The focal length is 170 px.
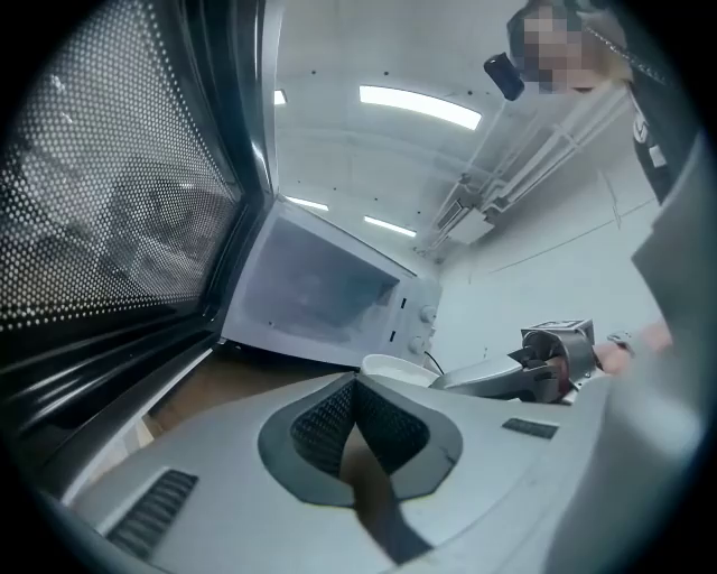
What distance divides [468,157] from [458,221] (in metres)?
1.05

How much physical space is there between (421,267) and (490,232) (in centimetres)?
206.7

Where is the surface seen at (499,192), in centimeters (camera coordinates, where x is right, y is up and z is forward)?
(184.4, 126.8, 166.7)

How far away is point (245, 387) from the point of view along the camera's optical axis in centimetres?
15.5

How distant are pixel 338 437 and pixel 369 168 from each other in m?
3.58

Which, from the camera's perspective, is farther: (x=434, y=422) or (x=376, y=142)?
(x=376, y=142)

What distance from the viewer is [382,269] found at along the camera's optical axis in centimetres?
34.1

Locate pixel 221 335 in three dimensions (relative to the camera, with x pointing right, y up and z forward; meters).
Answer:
(-0.198, -0.068, 0.202)

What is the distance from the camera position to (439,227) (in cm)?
307.4

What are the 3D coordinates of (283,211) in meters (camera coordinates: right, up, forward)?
(-0.116, 0.122, 0.240)

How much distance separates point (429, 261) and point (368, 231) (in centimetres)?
195.3

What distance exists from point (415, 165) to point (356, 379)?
10.583 ft

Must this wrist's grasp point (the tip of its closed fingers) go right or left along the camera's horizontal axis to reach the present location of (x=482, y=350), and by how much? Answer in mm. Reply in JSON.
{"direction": "right", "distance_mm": 1713}

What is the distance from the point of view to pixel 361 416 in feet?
0.30

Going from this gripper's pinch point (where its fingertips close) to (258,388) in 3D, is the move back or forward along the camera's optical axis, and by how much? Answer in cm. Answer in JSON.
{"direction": "forward", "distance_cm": 5.4}

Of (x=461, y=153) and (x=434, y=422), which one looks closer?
(x=434, y=422)

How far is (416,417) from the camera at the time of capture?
0.187 feet

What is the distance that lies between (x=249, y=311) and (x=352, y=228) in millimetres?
4880

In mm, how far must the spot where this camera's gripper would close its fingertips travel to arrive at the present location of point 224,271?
191

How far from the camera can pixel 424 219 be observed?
141.02 inches

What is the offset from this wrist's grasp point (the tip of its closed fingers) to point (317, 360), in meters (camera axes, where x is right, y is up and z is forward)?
(-0.081, -0.075, 0.177)

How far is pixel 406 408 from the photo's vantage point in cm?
6.4

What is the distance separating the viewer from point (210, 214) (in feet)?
0.37

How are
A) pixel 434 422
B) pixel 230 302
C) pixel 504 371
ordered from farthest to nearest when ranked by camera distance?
1. pixel 230 302
2. pixel 504 371
3. pixel 434 422

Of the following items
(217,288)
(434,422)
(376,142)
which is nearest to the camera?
(434,422)

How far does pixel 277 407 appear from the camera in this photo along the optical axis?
0.200 feet

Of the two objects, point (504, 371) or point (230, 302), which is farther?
point (230, 302)
